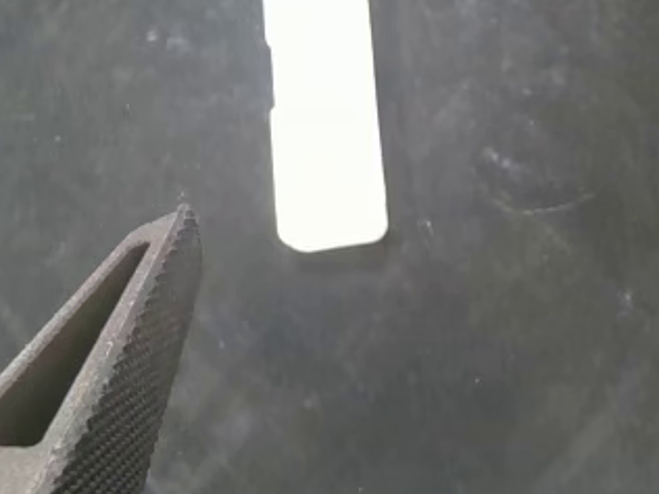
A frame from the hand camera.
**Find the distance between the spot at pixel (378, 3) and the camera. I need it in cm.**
Around 25.1 cm.

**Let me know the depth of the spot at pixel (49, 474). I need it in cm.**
Depth: 7.5 cm.

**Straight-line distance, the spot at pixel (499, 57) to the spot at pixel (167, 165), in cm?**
My estimate is 13.0 cm.

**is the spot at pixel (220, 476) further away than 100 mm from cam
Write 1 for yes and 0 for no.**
1

